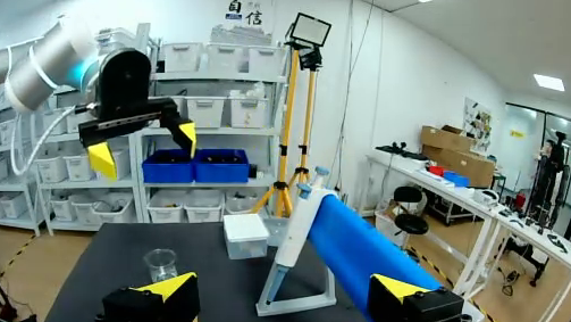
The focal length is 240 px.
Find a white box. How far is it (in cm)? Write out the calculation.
Pixel: (246, 233)
Endpoints: (226, 237), (268, 235)
Size in the image = sqrt((268 - 226)**2 + (237 - 235)**2) = 42 px
True size ~ 10.5 cm
Distance = focal length * true size / size in the image = 240 * 10.5 / 42 = 60.0 cm
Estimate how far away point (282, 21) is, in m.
1.97
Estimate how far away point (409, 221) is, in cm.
185.9
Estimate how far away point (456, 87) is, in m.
2.85
